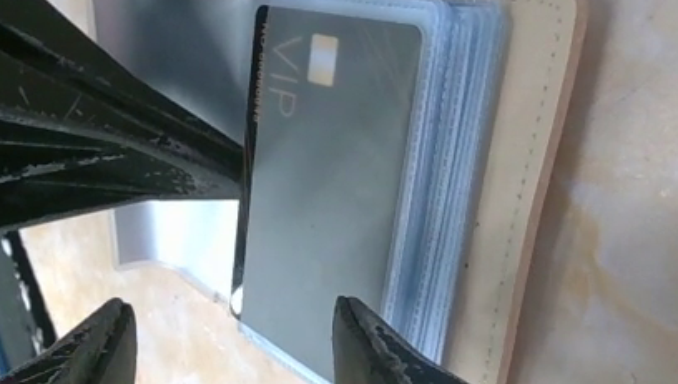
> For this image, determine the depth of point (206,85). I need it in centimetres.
20.1 cm
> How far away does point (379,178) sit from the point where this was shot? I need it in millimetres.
157 mm
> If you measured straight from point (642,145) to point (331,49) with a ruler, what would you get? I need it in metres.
0.067 m
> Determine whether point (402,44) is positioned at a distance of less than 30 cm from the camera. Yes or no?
yes
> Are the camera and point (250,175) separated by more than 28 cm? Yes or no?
no
